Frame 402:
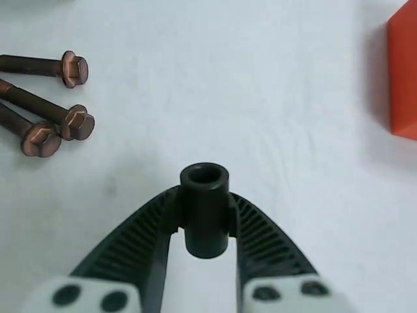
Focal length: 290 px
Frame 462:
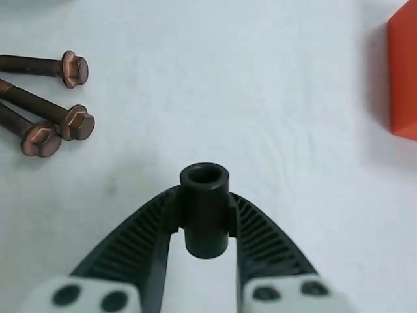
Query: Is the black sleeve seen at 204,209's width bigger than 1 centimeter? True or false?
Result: True.
